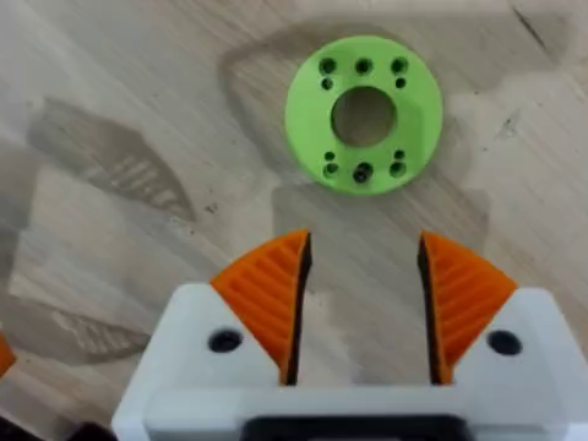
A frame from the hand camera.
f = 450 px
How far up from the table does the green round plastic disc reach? Its top is 2.2 centimeters up.
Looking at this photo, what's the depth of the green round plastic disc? Close to 23.7 centimeters.
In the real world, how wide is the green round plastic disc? About 8.6 centimeters across.
